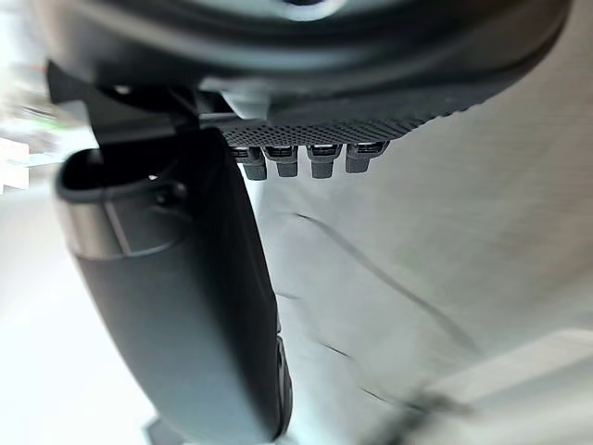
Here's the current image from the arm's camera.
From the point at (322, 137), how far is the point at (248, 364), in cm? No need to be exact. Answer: 6
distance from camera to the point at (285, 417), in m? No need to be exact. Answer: 0.09
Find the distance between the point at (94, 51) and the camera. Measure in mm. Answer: 41
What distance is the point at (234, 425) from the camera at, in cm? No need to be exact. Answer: 6
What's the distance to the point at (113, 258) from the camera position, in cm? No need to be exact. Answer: 4
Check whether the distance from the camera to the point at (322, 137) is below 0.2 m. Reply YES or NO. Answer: YES
